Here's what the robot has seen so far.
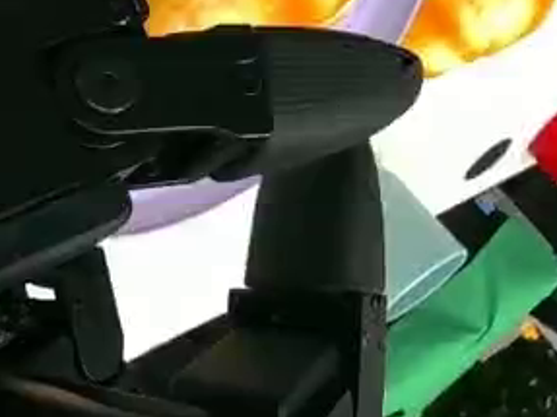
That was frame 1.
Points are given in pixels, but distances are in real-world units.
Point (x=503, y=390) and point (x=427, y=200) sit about 390.3 centimetres from each other.
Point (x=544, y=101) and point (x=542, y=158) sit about 11.4 centimetres from each other.
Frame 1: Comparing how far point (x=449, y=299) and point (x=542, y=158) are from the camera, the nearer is point (x=542, y=158).
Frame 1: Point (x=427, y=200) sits 73.2 centimetres from the camera.
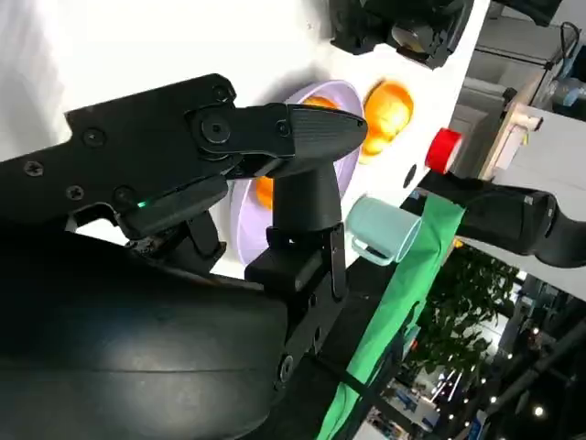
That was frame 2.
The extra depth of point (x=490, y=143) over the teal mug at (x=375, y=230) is 165.1 centimetres.
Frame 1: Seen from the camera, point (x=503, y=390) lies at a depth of 430.7 centimetres.
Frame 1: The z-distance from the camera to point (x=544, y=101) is 70.7 centimetres.
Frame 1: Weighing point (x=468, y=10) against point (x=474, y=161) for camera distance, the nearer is point (x=468, y=10).
